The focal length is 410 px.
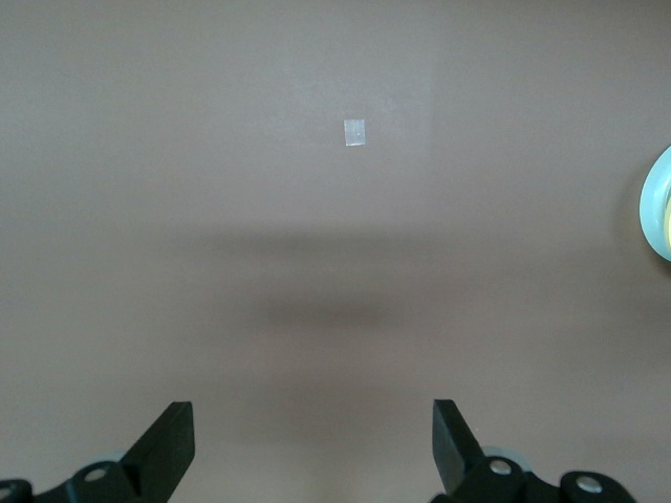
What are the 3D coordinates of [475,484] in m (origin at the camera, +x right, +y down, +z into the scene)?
(0.033, 0.056, 0.098)

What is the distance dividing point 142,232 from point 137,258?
36mm

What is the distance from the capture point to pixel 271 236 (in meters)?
0.52

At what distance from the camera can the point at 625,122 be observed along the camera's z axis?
48.7cm

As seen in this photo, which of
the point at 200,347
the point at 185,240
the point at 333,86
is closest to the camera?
the point at 333,86

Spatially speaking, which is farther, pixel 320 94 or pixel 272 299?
pixel 272 299

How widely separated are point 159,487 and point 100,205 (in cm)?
47.3

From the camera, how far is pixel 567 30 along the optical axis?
1.513 ft

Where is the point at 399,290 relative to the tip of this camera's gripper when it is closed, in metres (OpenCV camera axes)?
(0.091, -0.016, 0.371)

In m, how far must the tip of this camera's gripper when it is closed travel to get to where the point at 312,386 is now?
0.42

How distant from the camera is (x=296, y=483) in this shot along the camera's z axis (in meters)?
0.60

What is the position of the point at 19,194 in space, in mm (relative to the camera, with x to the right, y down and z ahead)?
(-397, -77, 501)

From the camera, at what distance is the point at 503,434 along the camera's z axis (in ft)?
1.91

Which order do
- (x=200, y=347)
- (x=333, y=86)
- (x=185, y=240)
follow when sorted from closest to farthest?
(x=333, y=86) < (x=185, y=240) < (x=200, y=347)

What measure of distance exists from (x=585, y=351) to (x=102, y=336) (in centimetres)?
66.3

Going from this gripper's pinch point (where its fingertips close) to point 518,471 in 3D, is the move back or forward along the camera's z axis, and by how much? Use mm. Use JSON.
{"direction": "back", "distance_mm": 62}

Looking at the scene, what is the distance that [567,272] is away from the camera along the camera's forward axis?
53.3 centimetres

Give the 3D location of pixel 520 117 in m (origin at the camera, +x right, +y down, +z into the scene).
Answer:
(0.218, -0.166, 0.484)

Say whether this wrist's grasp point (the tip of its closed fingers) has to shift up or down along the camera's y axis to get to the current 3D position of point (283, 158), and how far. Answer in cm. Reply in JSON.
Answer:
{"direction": "up", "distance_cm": 18.1}

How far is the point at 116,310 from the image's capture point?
539mm

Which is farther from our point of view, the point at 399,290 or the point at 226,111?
the point at 399,290

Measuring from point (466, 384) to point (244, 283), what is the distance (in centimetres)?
33.4

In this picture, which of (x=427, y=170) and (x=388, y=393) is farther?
(x=388, y=393)

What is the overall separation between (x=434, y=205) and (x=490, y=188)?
0.237 ft

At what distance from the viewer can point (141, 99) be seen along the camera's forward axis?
18.70 inches

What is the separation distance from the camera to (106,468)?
10.6cm

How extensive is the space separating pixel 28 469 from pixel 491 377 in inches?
26.85
